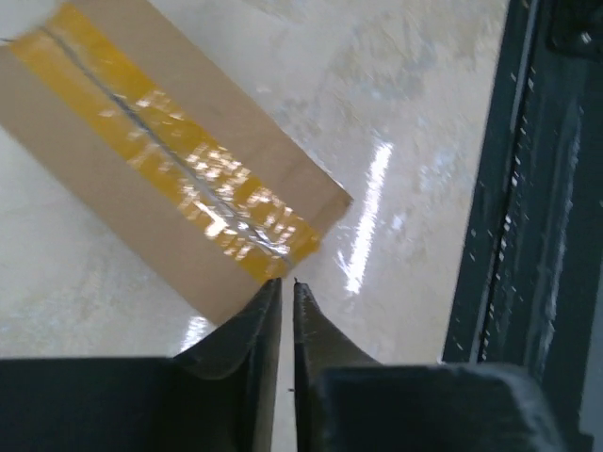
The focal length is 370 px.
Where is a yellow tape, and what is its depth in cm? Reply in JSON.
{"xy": [73, 58], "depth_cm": 20.6}
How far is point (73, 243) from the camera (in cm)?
32.9
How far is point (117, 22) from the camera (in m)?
0.213
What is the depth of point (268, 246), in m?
0.209
